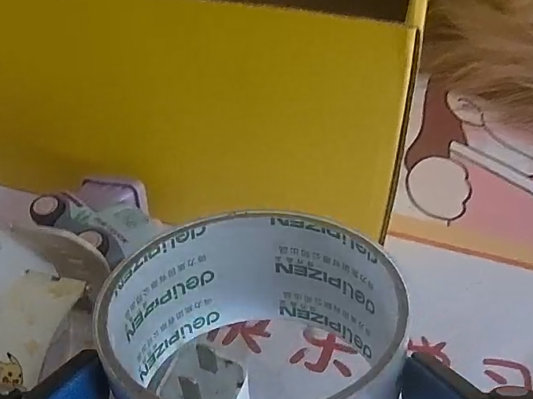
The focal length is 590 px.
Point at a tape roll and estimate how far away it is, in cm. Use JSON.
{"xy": [235, 267], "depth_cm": 16.8}
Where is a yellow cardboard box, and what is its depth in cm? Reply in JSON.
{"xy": [213, 37], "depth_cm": 18.5}
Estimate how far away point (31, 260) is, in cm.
22.4
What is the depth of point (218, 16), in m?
0.179
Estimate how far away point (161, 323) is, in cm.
15.6
